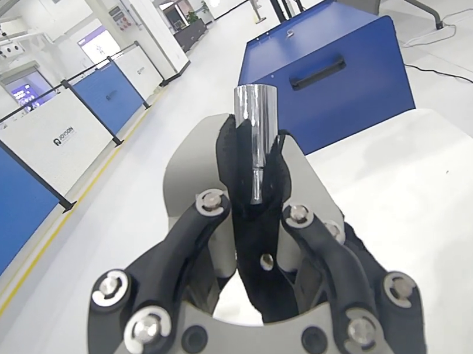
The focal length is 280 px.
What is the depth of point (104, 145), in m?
4.078
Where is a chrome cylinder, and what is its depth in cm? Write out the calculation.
Position in the image: (255, 134)
Edges: (254, 84), (258, 204)
Size in pixels = √((258 - 254)² + (204 - 84)²) = 120 px
Actual size ≈ 5.2 cm
Depth = focal length × actual size / size in pixels = 280 × 5.2 / 120 = 12.1 cm
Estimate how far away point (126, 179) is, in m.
2.981
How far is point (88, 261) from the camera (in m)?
2.016
